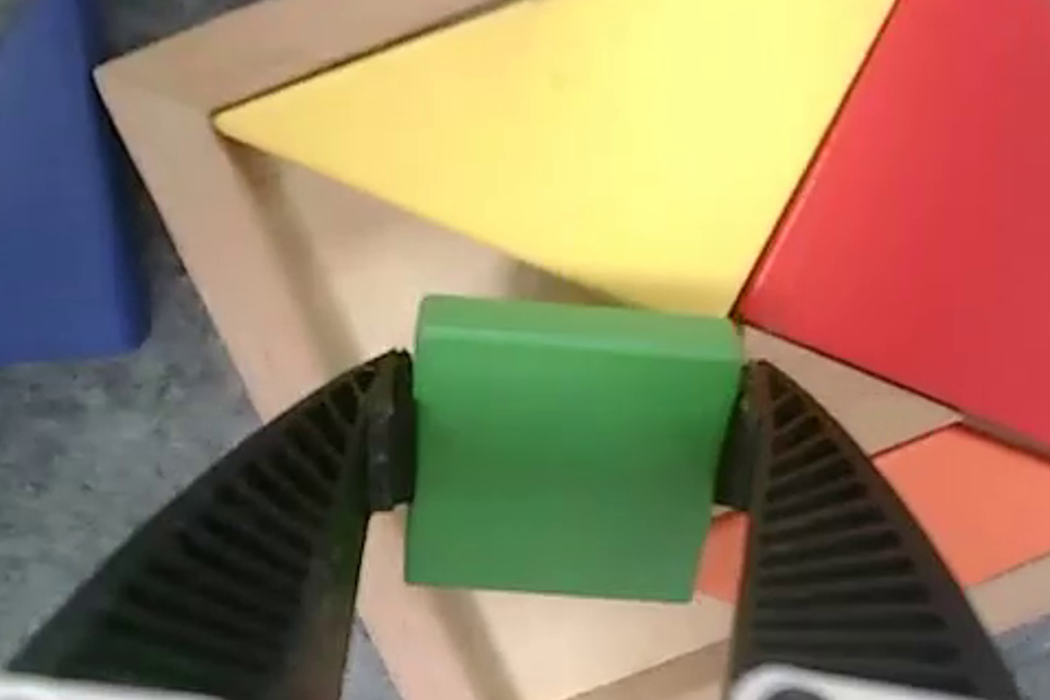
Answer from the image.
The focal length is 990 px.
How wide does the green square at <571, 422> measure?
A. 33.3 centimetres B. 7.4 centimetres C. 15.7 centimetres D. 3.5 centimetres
D
